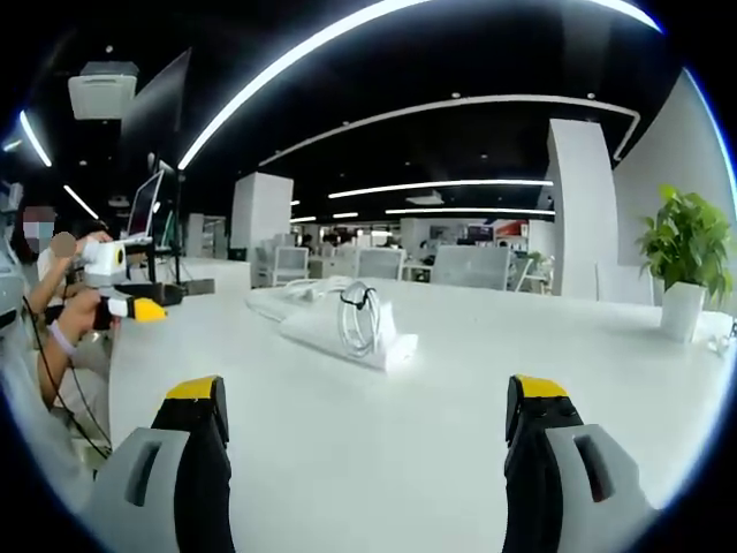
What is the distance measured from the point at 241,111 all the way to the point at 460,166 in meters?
3.521

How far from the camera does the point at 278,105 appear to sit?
96.50 inches

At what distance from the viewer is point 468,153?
3166 millimetres

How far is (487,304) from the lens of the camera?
0.664 meters

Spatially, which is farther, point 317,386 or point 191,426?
point 317,386

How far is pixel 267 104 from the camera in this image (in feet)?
7.881

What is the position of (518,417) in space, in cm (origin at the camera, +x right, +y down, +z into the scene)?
(5.7, 5.4, 6.7)

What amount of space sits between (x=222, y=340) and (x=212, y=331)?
58 mm

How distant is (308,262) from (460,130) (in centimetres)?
282.9

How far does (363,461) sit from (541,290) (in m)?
2.638

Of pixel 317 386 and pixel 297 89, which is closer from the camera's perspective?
pixel 317 386

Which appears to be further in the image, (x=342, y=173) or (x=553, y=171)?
(x=342, y=173)

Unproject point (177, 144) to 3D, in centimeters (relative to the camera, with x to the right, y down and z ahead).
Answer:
(-323.3, -224.0, 275.4)

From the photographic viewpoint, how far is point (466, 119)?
7.842ft

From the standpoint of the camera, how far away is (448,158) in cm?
343.6

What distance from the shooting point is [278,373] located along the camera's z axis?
0.262m

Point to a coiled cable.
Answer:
[361,319]

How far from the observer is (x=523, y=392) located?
0.258ft
